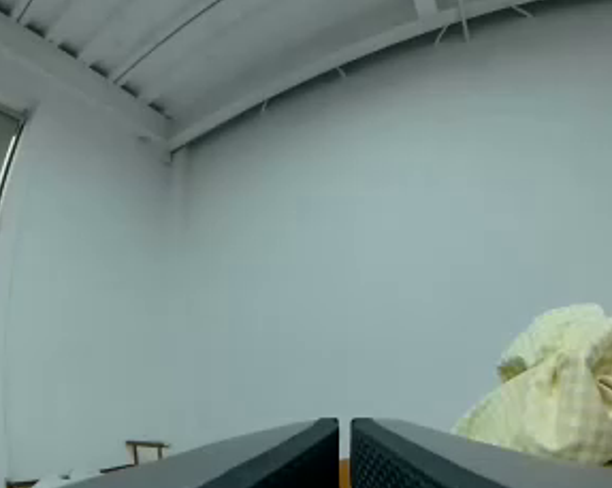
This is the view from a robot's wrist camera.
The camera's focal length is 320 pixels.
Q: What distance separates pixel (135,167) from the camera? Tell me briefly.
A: About 6.5 feet from the camera.
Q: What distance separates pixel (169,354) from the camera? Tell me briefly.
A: About 6.0 feet from the camera.
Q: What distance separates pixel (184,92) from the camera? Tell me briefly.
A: About 6.5 feet from the camera.
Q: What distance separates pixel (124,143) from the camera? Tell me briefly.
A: About 6.3 feet from the camera.
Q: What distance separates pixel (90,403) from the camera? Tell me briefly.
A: About 4.4 feet from the camera.
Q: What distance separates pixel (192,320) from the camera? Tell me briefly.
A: About 6.0 feet from the camera.
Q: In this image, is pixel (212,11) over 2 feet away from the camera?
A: Yes
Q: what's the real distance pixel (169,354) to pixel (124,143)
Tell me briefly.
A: About 4.5 feet apart.
